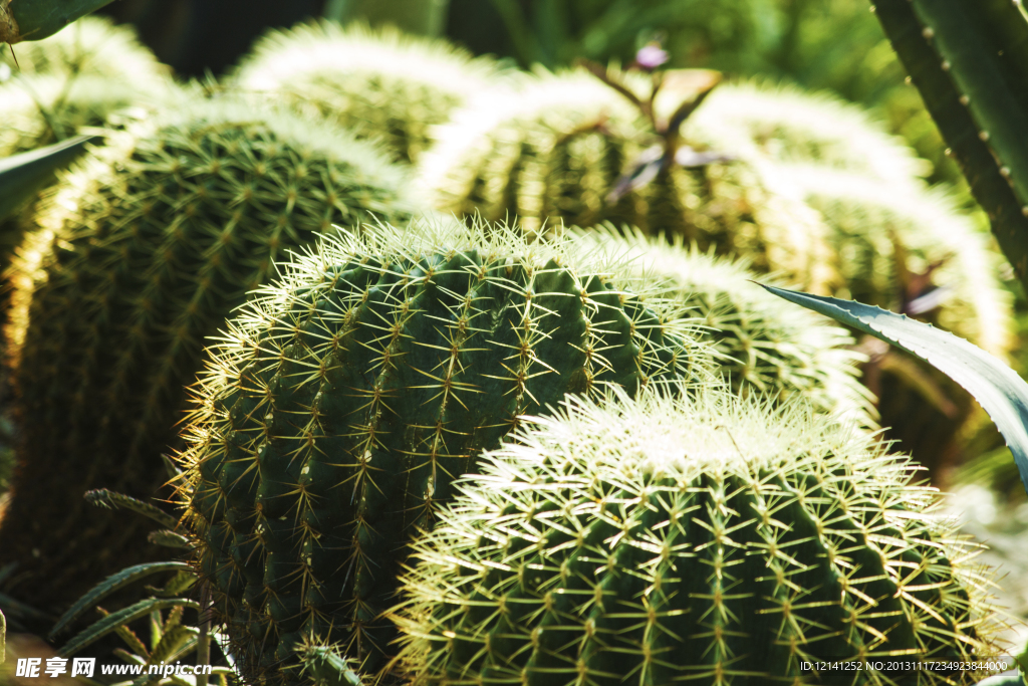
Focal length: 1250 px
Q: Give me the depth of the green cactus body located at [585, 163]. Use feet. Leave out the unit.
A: 4.4
